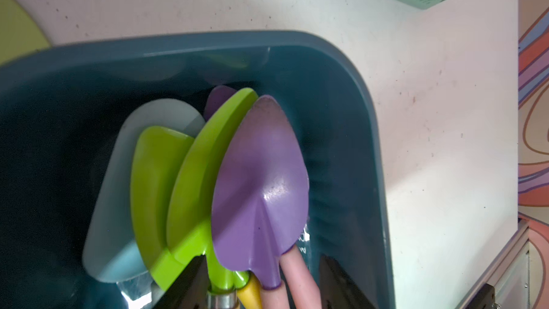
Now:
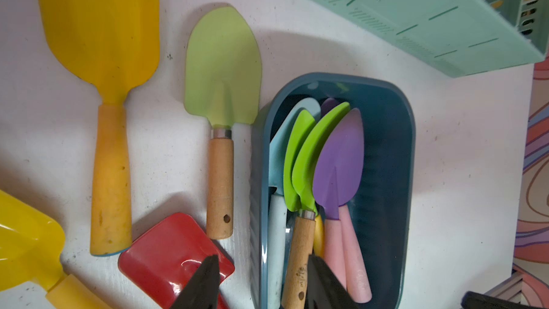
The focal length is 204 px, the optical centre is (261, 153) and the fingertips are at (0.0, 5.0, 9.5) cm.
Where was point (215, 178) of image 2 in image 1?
out of view
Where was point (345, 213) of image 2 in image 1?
[295, 260]
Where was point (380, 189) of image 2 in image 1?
[343, 210]
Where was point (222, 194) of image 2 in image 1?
out of view
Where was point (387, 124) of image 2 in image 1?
[331, 105]
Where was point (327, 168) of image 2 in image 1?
[241, 205]
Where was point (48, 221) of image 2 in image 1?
out of view
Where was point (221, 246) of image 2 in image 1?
out of view
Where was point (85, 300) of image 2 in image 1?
out of view
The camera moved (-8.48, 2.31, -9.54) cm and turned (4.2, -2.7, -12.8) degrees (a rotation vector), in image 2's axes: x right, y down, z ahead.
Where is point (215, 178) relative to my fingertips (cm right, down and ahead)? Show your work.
In image 1: out of view, so can't triangulate
Depth: about 17.3 cm
Right of the camera = (x - centre x) * depth / focal length = (215 - 261) * 17.3 / 204 = -3.9 cm
Down from the camera = (y - centre y) * depth / focal length = (178 - 153) * 17.3 / 204 = 2.1 cm
Offset = (right, down, depth) - fingertips = (-3.9, 2.1, 17.3) - (0.0, 5.0, 9.5) = (-3.9, -2.9, 7.8) cm
Would closing now pinch that exact spot? no
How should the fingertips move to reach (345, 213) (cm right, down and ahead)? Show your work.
In image 1: (295, 260)
Lens distortion: small
With the camera's turn undone = (295, 260) rotated by (-4.2, 2.7, 12.8) degrees = (279, 287)
Disparity in y = 287 - 213 = 74 px
Pixels from centre = 287 - 153 = 134 px
Depth = (focal length * move down - pixels from centre * move ahead) / disparity = (204 * 2.31 - 134 * (-9.54)) / 74 = (471.24 - (-1278.36)) / 74 = 1749.6 / 74 = 23.6 cm
Right of the camera: about 9.8 cm
Down from the camera: about 6.5 cm
Offset = (right, down, depth) - fingertips = (9.8, 6.5, 23.6) - (0.0, 5.0, 9.5) = (9.8, 1.5, 14.1) cm
Would closing now pinch that exact spot? no
